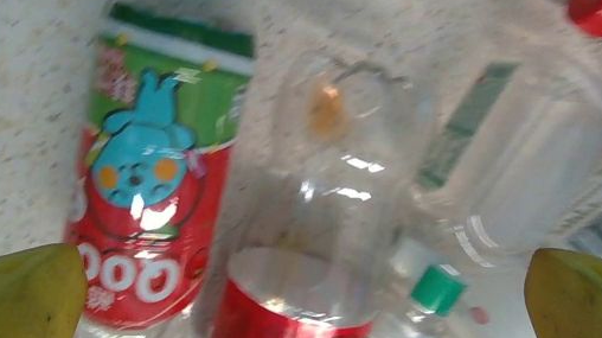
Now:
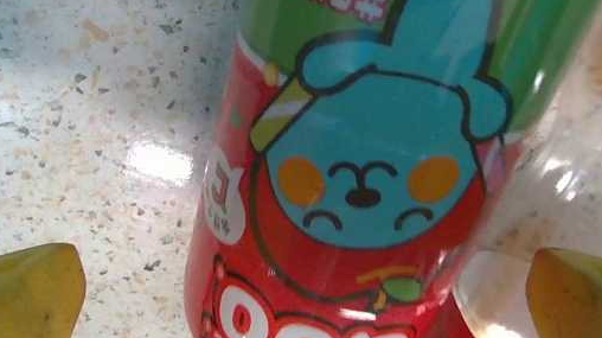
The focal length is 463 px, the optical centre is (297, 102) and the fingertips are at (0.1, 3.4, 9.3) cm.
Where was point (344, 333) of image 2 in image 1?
[138, 259]
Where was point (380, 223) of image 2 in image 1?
[145, 192]
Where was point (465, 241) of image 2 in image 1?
[196, 204]
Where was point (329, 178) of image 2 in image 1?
[119, 173]
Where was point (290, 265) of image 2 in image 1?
[106, 222]
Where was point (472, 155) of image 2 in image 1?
[185, 160]
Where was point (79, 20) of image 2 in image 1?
out of view
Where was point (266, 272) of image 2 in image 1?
[95, 230]
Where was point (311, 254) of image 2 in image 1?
[114, 214]
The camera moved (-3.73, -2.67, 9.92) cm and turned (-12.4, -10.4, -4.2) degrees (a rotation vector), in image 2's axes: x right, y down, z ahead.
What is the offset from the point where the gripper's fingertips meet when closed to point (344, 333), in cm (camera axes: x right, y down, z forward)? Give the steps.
Match in image 1: (138, 259)
Lens distortion: small
With the camera's turn undone = (138, 259) rotated by (12.4, 10.4, 4.2) degrees = (226, 141)
Disparity in y = 141 − 333 = -192 px
Pixels from centre = 141 − 102 = 39 px
Depth = (focal length × move down − pixels from centre × move ahead) / disparity = (463 × (-2.67) − 39 × 9.92) / (-192) = (-1236.21 − 386.88) / (-192) = -1623.09 / (-192) = 8.5 cm
Right of the camera = (x − centre x) × depth / focal length = (344 − 297) × 8.5 / 463 = 0.9 cm
Down from the camera = (y − centre y) × depth / focal length = (333 − 102) × 8.5 / 463 = 4.2 cm
From the fingertips = (right, down, depth) − fingertips = (0.9, 4.2, 8.5) − (0.1, 3.4, 9.3) = (0.8, 0.8, -0.8) cm
Is that point where the fingertips would close? yes
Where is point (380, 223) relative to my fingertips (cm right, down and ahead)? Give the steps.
Match in image 1: (145, 192)
Lens distortion: small
With the camera's turn undone = (145, 192) rotated by (12.4, 10.4, 4.2) degrees = (233, 81)
Disparity in x = 233 − 380 = -147 px
Pixels from centre = 233 − 297 = -64 px
Depth = (focal length × move right − pixels from centre × move ahead) / disparity = (463 × (-3.73) − (-64) × 9.92) / (-147) = (-1726.99 − (-634.88)) / (-147) = -1092.11 / (-147) = 7.4 cm
Right of the camera = (x − centre x) × depth / focal length = (380 − 297) × 7.4 / 463 = 1.3 cm
Down from the camera = (y − centre y) × depth / focal length = (223 − 102) × 7.4 / 463 = 1.9 cm
From the fingertips = (right, down, depth) − fingertips = (1.3, 1.9, 7.4) − (0.1, 3.4, 9.3) = (1.2, -1.5, -1.9) cm
Is that point where the fingertips would close? no
